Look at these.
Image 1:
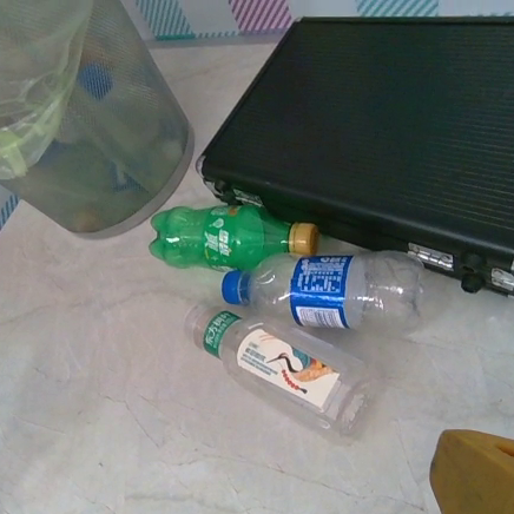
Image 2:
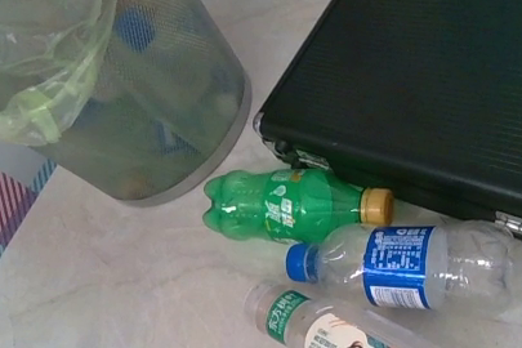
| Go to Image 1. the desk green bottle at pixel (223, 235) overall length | 15.6 cm. |
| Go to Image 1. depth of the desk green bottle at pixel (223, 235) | 40.4 cm. |
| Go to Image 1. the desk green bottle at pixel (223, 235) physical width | 5.5 cm. |
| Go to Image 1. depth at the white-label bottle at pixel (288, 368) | 32.0 cm. |
